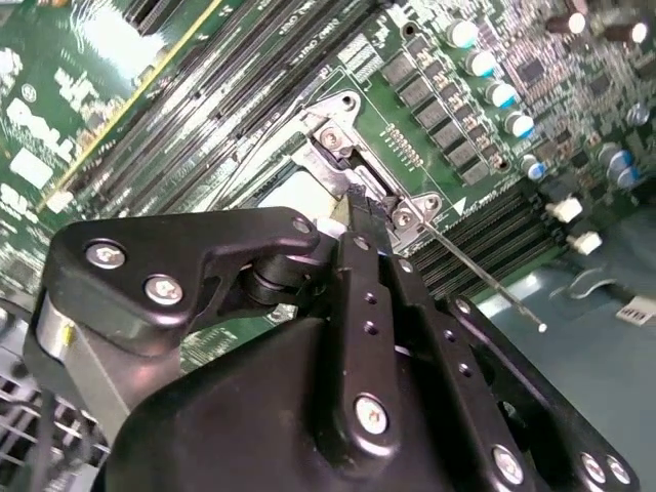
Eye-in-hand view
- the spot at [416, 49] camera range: 5.6 inches.
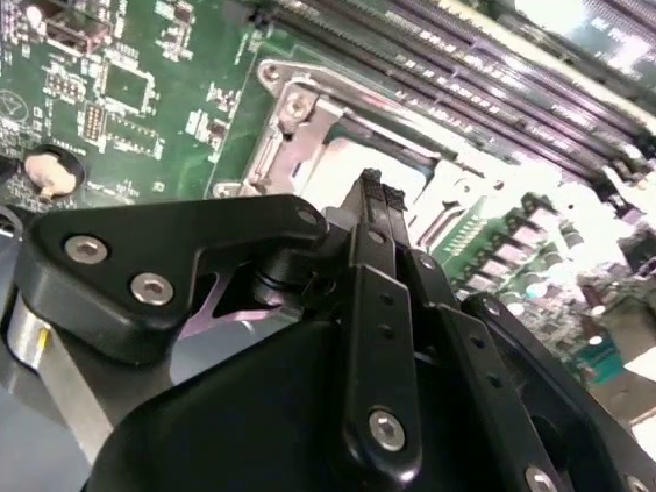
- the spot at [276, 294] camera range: 4.3 inches.
